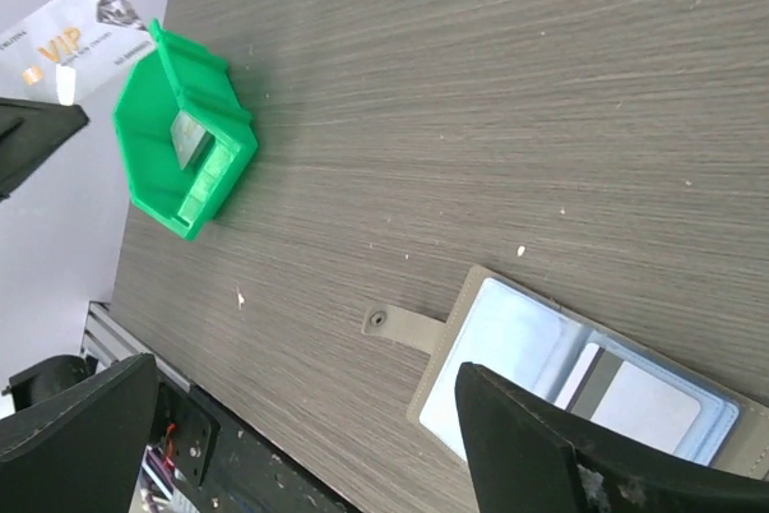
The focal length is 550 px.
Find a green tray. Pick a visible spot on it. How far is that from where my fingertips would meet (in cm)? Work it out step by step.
Where the fingertips would meet: at (300, 371), depth ~ 14.9 cm
Green tray: at (179, 79), depth ~ 47.5 cm
Forward = object depth - fingertip depth = 47.5 - 14.9 = 32.6 cm
Right of the fingertips ~ -11.2 cm
Down from the fingertips ~ -21.5 cm
Distance = sqrt(forward**2 + right**2 + down**2) = sqrt(32.6**2 + (-11.2)**2 + (-21.5)**2) = 40.6 cm
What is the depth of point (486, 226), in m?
0.317
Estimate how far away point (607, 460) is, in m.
0.080
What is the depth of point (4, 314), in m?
0.751
